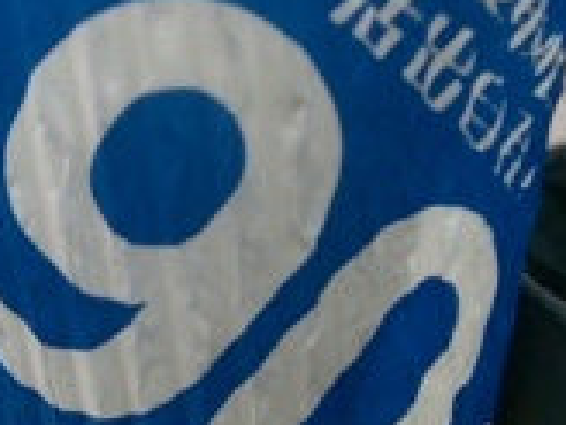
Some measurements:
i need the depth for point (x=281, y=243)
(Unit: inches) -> 2.4 in.
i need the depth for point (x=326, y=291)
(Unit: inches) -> 2.5 in.
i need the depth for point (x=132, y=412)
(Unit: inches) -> 2.5 in.
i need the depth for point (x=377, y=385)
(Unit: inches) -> 2.7 in.
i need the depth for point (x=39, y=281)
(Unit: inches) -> 2.4 in.
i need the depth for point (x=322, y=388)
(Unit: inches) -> 2.6 in.
